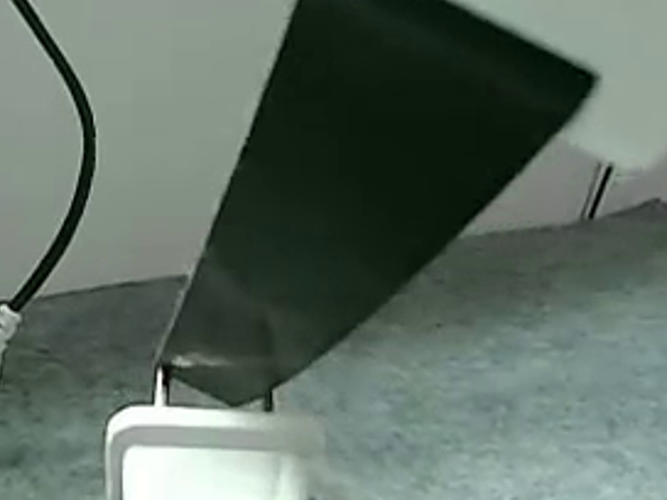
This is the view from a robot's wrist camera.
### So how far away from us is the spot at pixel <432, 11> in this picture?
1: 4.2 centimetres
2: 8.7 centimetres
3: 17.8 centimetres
2

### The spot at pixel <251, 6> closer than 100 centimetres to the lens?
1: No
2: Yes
2

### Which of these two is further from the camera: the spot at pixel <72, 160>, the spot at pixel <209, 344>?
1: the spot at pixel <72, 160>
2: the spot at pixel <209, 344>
1

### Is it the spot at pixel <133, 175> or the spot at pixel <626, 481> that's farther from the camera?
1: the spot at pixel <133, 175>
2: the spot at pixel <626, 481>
1

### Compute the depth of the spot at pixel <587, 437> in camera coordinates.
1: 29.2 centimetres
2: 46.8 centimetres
2

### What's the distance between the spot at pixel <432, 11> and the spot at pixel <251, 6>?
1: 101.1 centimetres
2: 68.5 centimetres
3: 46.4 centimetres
3

